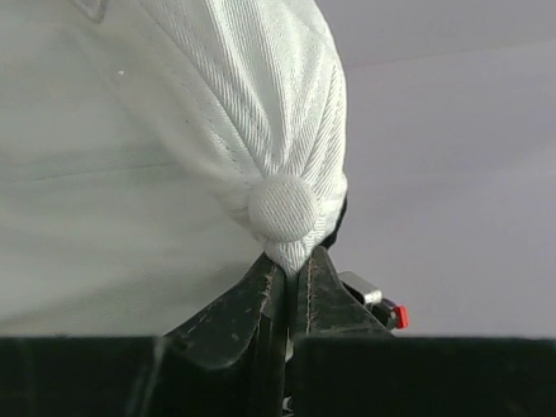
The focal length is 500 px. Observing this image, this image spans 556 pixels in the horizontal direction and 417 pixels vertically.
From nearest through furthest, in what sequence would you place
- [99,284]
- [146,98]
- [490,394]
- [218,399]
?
[490,394]
[218,399]
[146,98]
[99,284]

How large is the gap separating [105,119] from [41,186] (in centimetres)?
3.7

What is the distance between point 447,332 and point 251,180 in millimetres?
836

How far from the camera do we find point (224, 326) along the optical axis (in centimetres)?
8.5

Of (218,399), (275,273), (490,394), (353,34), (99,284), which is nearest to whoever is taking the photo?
(490,394)

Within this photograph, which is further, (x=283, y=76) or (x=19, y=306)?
(x=19, y=306)

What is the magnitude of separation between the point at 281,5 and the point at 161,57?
1.45 inches

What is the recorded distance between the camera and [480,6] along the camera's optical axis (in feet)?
2.58

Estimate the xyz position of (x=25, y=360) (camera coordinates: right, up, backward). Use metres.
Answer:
(-0.017, -0.010, -0.035)

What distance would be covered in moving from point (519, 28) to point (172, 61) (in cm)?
88.2

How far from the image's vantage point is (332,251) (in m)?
0.99

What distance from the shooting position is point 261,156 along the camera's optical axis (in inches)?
4.91

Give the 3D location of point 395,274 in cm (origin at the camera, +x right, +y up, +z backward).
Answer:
(22.3, -12.4, -92.6)

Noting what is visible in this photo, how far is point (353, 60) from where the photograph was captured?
1008 mm

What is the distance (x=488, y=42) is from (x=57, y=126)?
35.51 inches

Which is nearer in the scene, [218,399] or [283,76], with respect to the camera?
[218,399]

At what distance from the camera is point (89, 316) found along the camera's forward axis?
172 millimetres

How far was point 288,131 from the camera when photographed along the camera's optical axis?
0.415 ft

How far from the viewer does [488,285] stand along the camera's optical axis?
0.84 meters

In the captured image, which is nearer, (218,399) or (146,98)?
(218,399)

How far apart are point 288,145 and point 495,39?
2.959 ft

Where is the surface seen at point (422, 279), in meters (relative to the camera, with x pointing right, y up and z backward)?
(0.267, -0.130, -0.901)

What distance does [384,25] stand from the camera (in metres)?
0.87
